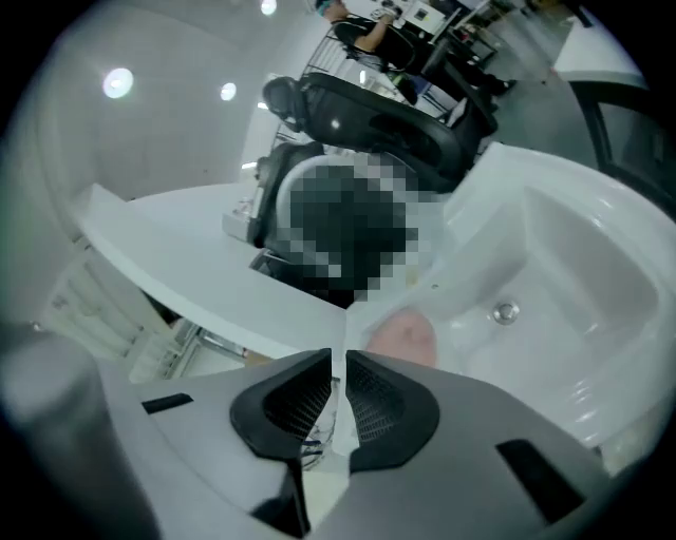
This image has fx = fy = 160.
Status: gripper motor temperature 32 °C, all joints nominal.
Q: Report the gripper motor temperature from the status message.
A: 32 °C
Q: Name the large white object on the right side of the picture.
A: It is a white sink basin.
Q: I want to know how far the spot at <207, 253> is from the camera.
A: 53.1 cm
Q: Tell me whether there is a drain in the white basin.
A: Yes, there is.
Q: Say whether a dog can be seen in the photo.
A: No, there is no dog in view.
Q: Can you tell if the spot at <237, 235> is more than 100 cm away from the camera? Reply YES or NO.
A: YES
